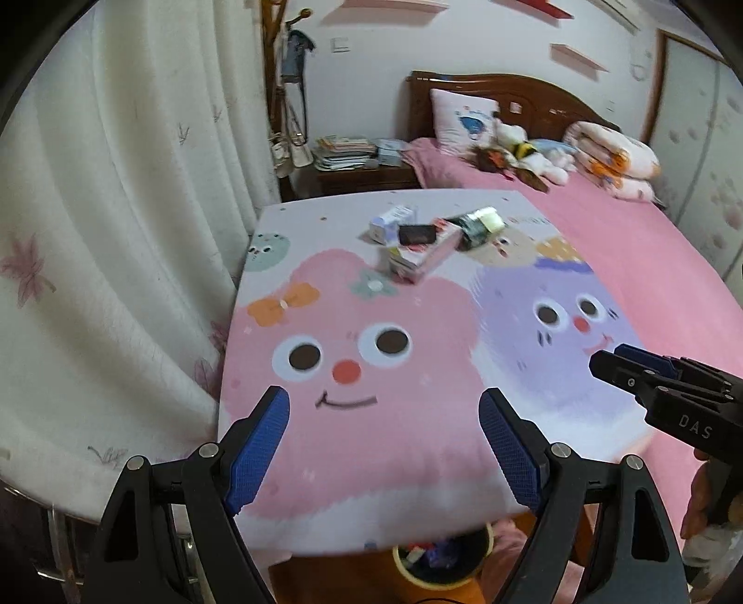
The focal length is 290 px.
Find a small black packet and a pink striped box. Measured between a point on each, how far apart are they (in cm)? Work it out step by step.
Small black packet: pixel (417, 233), depth ≈ 42.3 cm
Pink striped box: pixel (418, 258), depth ≈ 42.2 cm
Offset in the image plane ≈ 3.9 cm
Depth offset = 42.3 - 42.2 = 0.1 cm
Straight-line distance = √(offset in the image plane² + depth offset²) = √(3.9² + 0.1²) = 3.9 cm
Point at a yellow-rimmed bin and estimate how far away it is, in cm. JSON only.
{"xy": [441, 557], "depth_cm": 57.6}
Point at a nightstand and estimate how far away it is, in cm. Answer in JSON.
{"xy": [362, 176], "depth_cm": 120.8}
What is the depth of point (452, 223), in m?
0.483
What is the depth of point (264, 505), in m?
0.239
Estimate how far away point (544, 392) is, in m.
0.320
